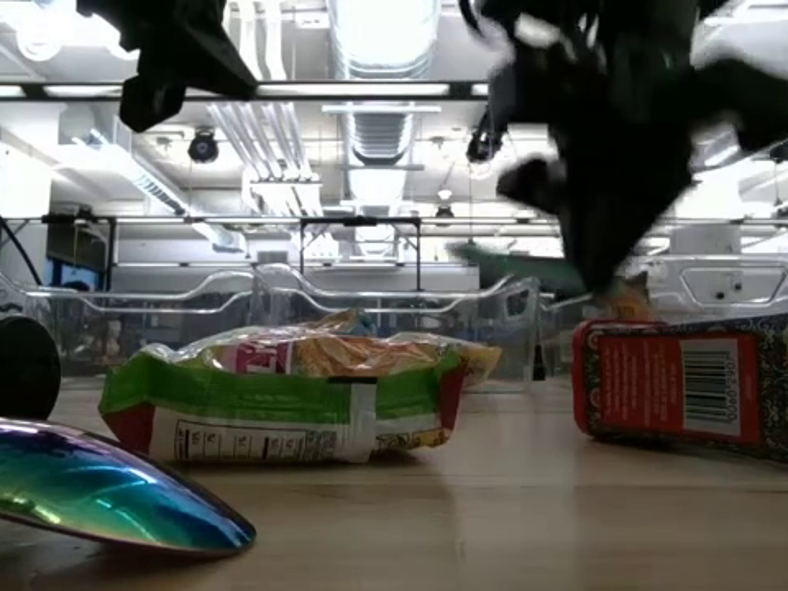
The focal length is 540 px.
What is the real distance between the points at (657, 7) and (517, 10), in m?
0.077
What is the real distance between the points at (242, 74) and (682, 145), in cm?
30.5
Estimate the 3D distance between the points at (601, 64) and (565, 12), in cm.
3.2
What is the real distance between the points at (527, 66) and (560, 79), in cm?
2.0
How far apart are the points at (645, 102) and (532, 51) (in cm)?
6.2
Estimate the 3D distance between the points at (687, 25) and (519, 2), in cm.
9.5
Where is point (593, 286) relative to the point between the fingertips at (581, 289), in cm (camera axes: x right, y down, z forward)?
0.4, -0.2, -0.6
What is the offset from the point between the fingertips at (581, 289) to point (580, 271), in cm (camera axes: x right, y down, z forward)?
-0.3, -1.0, -0.5
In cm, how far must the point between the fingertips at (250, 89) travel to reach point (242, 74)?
1.4
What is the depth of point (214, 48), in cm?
40.2
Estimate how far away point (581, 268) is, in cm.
30.4
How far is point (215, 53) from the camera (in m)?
0.402
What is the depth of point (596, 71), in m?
0.289
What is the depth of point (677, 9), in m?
0.303
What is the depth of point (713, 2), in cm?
33.6
